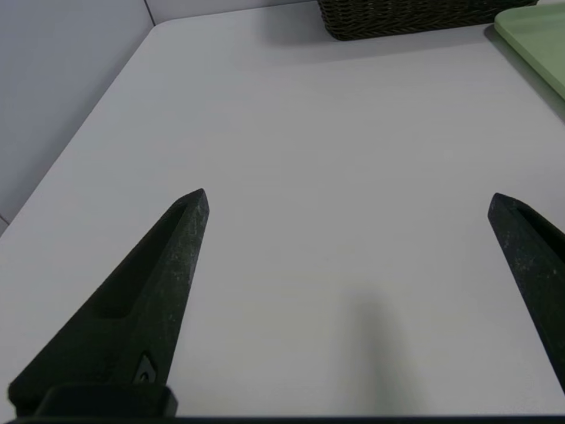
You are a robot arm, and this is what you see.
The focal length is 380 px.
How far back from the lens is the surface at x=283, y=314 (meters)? 0.199 m
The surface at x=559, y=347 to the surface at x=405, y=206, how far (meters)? 0.158 m
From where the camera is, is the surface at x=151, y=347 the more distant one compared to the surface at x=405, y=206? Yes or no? no
